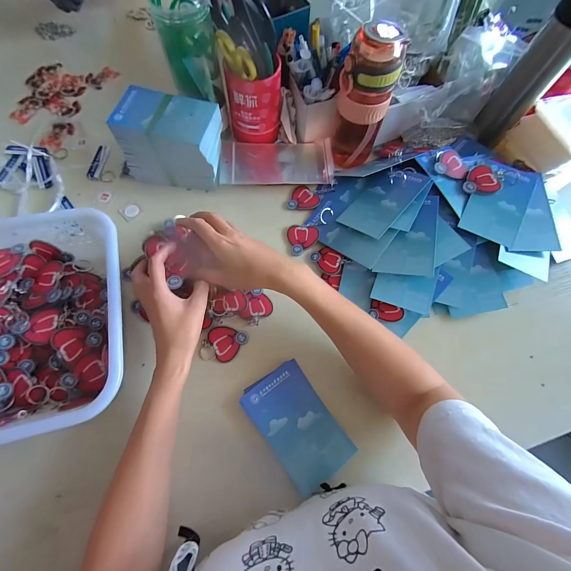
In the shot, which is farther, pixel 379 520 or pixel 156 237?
pixel 156 237

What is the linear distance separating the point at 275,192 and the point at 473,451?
43.4cm

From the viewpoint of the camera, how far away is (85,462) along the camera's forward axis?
14.18 inches

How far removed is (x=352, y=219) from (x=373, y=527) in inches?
14.52

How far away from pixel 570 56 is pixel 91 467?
34.15 inches

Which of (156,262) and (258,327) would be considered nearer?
(156,262)

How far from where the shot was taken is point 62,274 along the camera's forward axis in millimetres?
391

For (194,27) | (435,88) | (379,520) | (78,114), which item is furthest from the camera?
(78,114)

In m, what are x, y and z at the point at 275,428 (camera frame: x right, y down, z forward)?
(-0.012, 0.178, 0.352)

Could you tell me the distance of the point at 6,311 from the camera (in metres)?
0.36

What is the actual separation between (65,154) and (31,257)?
228mm

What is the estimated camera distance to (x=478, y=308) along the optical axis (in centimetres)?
41.6

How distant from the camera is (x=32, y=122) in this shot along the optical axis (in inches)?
20.74

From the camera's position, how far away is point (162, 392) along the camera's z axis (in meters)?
0.31

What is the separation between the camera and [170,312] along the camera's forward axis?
32.1cm

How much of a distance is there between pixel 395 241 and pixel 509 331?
21.3 centimetres

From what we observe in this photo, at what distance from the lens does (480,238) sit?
42.6cm

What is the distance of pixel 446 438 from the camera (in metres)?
0.24

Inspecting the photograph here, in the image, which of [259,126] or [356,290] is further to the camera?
[259,126]

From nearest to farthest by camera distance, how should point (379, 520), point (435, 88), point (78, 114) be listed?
point (379, 520) → point (435, 88) → point (78, 114)

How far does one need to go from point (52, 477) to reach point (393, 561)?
0.38 metres

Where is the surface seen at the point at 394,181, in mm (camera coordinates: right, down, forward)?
(174, -166, 451)

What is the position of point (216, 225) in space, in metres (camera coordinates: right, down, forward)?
(-0.088, -0.076, 0.360)
